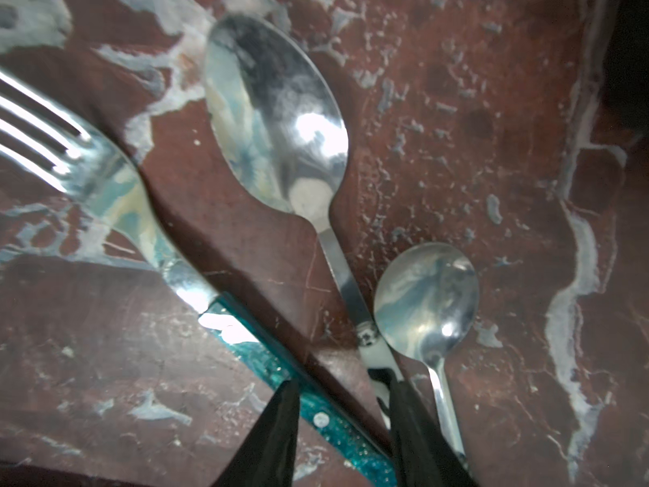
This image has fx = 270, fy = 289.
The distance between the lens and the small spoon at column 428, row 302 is 3.4 in.
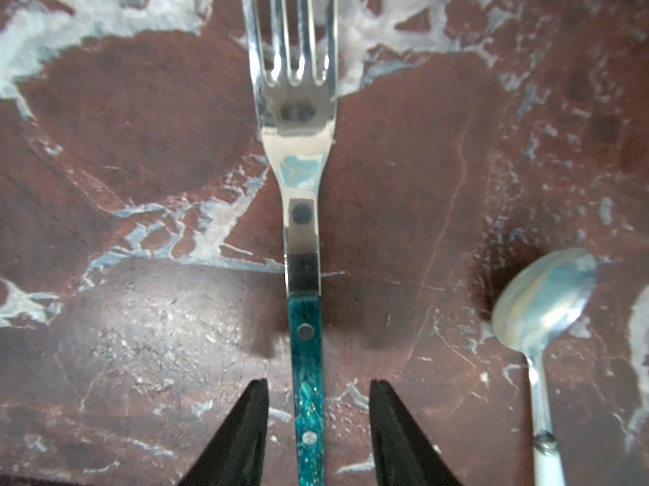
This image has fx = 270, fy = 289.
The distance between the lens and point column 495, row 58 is 3.4 in.
